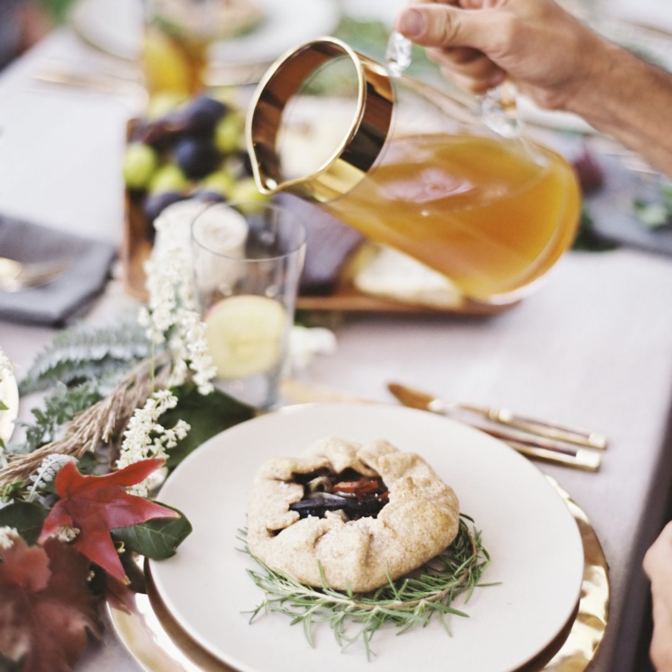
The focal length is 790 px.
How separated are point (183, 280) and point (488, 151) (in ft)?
1.13

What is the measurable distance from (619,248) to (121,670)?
0.94m

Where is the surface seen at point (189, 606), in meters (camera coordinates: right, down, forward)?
(-0.11, 0.20, 0.58)

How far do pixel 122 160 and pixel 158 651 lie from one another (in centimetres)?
87

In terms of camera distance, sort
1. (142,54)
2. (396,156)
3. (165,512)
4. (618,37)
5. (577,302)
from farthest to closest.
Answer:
(618,37)
(142,54)
(577,302)
(396,156)
(165,512)

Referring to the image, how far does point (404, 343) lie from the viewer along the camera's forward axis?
1.00 meters

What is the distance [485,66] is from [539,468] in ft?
1.75

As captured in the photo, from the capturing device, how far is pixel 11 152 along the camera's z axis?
1287 mm

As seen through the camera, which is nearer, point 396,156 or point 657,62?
point 396,156

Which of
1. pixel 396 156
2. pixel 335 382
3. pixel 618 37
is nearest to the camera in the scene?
pixel 396 156

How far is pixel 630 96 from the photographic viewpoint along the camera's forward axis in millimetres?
1056

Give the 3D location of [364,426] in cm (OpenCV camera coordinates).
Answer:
(3, 9, 78)

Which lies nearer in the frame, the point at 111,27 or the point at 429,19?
the point at 429,19

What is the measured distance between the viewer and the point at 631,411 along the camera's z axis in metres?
0.91

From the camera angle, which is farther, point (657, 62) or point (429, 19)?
point (657, 62)

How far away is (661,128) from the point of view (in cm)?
107

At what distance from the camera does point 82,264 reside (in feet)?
3.44

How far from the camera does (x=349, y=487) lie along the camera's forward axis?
648 mm

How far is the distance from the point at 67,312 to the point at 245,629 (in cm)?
53

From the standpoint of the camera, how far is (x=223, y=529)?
657 mm

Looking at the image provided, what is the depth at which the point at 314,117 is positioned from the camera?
4.17 feet

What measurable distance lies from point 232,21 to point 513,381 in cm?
106

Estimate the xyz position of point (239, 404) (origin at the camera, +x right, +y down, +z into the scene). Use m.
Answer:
(-0.10, 0.07, 0.81)
